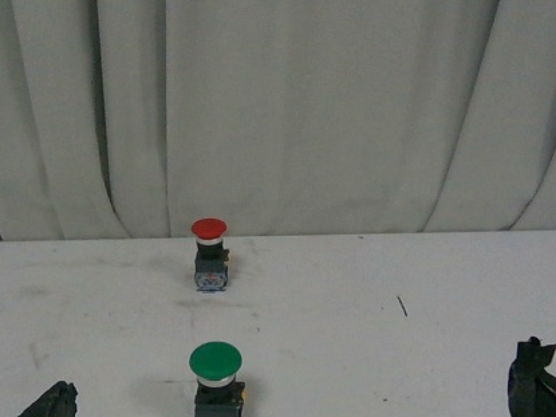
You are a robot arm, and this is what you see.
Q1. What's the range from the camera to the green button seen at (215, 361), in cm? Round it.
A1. about 38 centimetres

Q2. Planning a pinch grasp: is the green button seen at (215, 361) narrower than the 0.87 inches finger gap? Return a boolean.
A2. false

